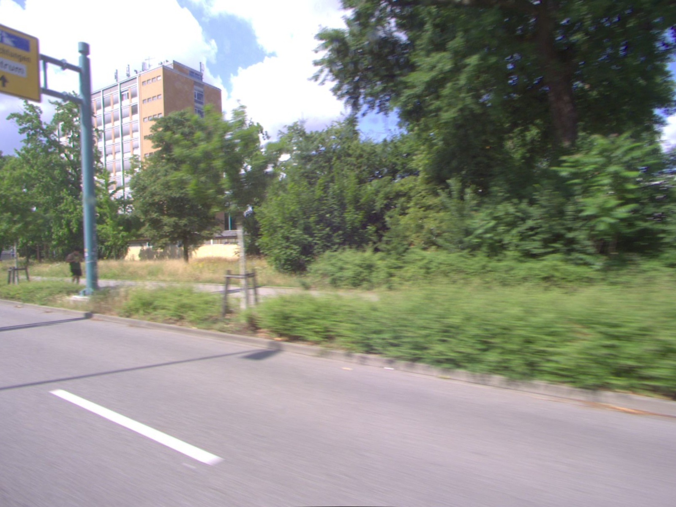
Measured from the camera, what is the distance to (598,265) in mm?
9961

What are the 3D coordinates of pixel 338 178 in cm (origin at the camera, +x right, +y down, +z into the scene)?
(5, -402, 2312)

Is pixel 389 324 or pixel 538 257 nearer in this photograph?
pixel 389 324

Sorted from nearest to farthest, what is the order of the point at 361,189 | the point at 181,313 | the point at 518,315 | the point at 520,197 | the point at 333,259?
1. the point at 518,315
2. the point at 181,313
3. the point at 520,197
4. the point at 333,259
5. the point at 361,189

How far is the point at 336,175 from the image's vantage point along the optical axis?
76.0ft

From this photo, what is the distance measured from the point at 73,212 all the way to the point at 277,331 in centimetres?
3554

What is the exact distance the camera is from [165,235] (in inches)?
1196

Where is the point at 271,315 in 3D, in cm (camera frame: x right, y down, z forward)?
(-117, 106, 736)

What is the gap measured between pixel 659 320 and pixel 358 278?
32.4ft

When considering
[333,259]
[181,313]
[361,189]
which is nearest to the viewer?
[181,313]

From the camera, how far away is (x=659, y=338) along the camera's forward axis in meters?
4.09

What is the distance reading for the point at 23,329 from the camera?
9.06 m

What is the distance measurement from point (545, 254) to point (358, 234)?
33.5ft

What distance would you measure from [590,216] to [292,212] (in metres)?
11.9

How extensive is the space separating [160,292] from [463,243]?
863 cm

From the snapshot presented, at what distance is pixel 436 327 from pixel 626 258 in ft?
24.0

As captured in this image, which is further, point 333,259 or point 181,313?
point 333,259

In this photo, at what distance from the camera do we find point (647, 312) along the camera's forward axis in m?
4.47

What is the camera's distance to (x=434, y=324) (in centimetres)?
549

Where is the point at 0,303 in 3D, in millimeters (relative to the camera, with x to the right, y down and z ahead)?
(-11812, 1684, 14704)

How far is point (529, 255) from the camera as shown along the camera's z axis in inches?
454

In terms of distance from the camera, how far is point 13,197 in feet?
55.9

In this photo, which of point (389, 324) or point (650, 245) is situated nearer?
point (389, 324)
